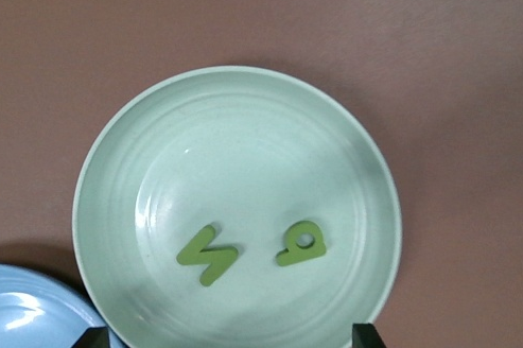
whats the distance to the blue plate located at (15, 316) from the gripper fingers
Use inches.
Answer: Approx. 8.3 inches
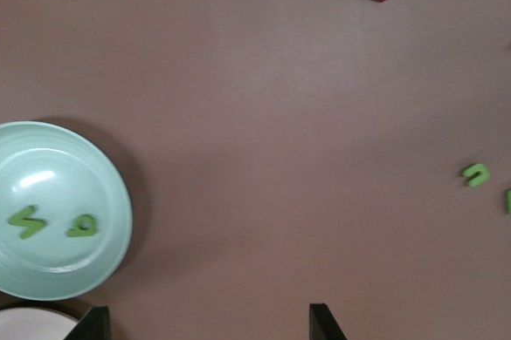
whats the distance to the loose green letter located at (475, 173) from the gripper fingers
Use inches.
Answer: Approx. 15.2 inches
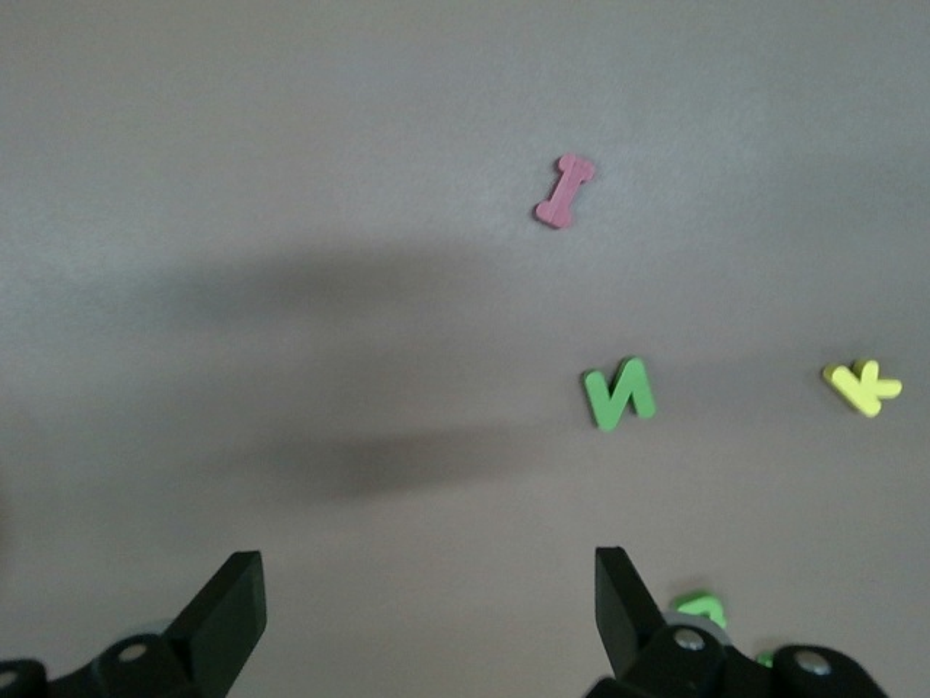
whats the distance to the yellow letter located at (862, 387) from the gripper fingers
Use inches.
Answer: Approx. 9.5 inches
